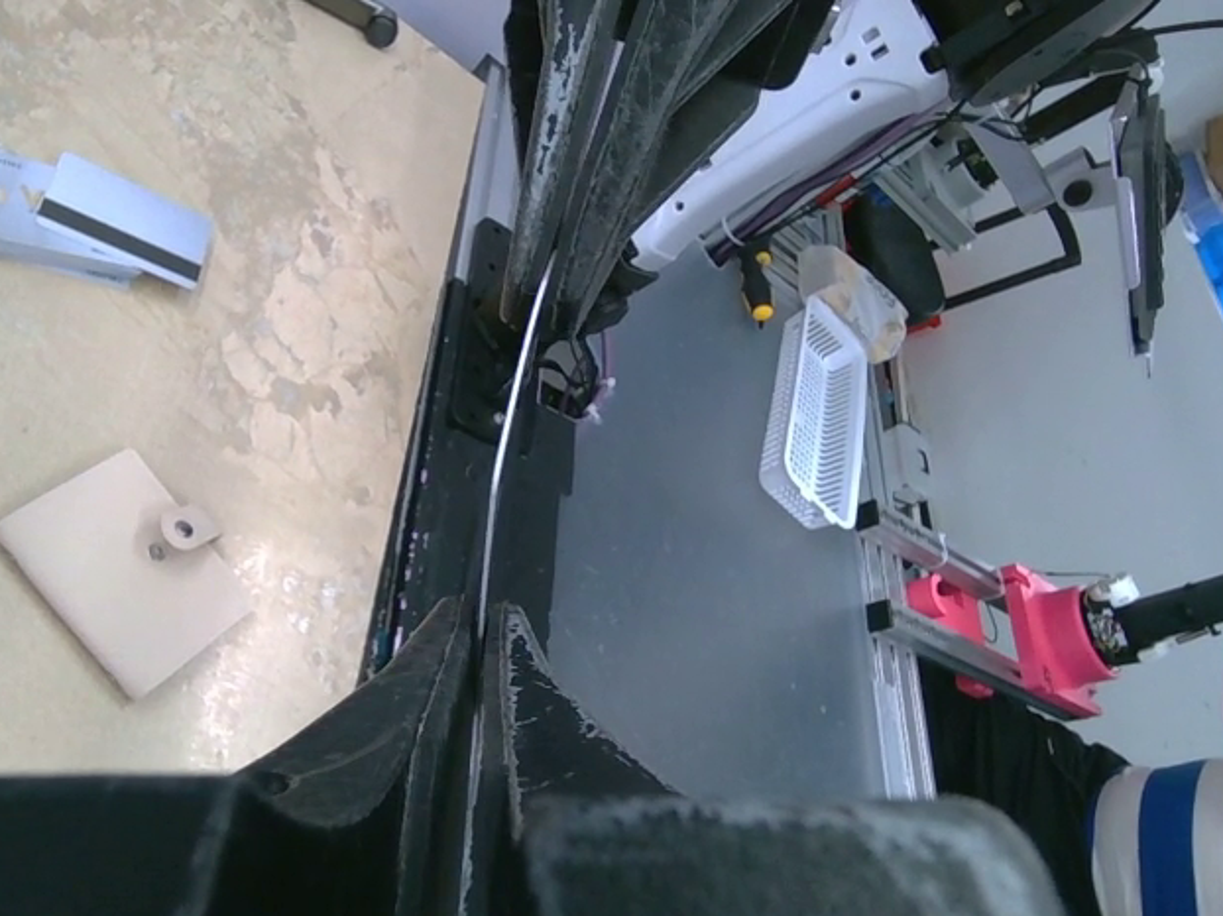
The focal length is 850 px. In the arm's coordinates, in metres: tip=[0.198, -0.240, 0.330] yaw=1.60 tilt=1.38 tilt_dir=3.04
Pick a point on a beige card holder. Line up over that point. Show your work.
Beige card holder: at (105, 541)
Spot straight below the gripper: (86, 810)
Error right in the image ≈ -0.023 m (measured in the arm's xy plane; from this camera angle, the point appears right of the landing spot)
Error up in the image ≈ 0.120 m
Image right, in the arm's axes = (cos(yaw), sin(yaw)) = (cos(1.60), sin(1.60)) = (-0.029, 1.000)
Image up, in the arm's axes = (-sin(yaw), cos(yaw)) = (-1.000, -0.029)
Move = error right * image right + error up * image up = -0.023 * (-0.029, 1.000) + 0.120 * (-1.000, -0.029) = (-0.119, -0.026) m
Target = tip + move = (0.198, -0.240) + (-0.119, -0.026) = (0.079, -0.266) m
Distance to move = sqrt((-0.119)^2 + (-0.026)^2) = 0.122 m
Lined up before moving (within 0.02 m)? 0.122 >= 0.02, so no
